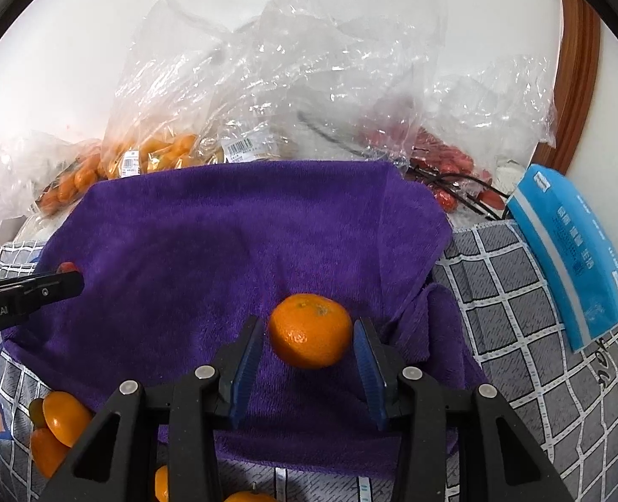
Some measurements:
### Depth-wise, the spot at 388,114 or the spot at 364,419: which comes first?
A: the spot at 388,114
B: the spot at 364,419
B

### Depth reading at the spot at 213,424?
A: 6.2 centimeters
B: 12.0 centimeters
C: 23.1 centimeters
A

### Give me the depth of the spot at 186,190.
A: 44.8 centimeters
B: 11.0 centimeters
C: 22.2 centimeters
C

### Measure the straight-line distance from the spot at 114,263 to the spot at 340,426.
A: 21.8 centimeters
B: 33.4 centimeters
A

